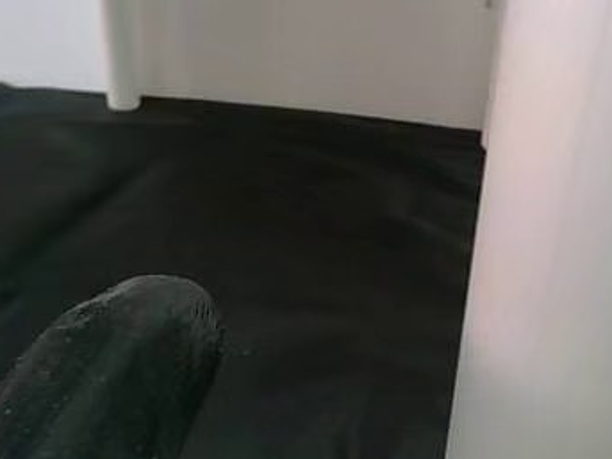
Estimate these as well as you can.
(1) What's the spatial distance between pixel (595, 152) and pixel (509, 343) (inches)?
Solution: 0.9 inches
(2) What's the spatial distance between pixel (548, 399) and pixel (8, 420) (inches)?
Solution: 2.0 inches
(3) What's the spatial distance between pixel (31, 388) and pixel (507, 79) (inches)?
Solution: 2.1 inches
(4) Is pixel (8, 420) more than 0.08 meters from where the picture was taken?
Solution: no
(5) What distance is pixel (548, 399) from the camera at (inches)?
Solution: 2.8 inches
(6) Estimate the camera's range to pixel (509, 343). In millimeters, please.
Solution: 74 millimeters
